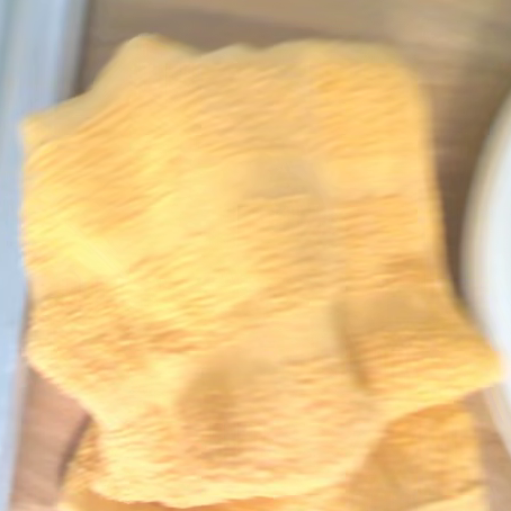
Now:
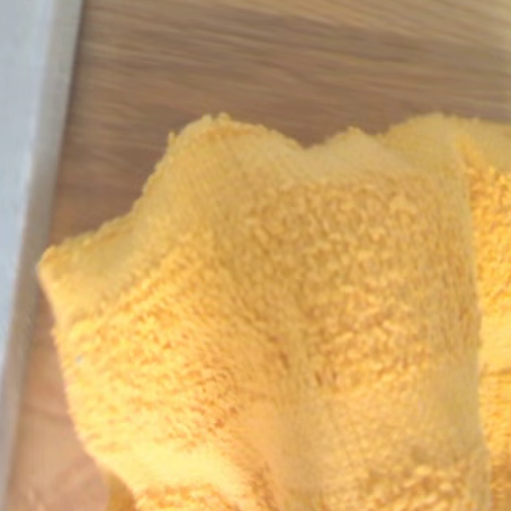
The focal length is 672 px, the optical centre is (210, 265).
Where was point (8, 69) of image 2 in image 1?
[45, 34]
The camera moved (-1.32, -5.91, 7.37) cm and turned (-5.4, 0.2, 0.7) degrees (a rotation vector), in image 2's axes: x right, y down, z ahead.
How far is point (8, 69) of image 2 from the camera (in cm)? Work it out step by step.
Same point in image 1: (45, 34)
Lens distortion: small
Corrected for the turn = (45, 34) rotated by (5.4, -0.2, -0.7) degrees = (33, -37)
Parallax in y = -37 − 69 = -106 px
Pixels from centre = -37 − 265 = -302 px
Depth = (focal length × move down − pixels from centre × move ahead) ÷ parallax = (672 × (-5.91) − (-302) × 7.37) ÷ (-106) = (-3971.52 − (-2225.74)) ÷ (-106) = -1745.78 ÷ (-106) = 16.5 cm
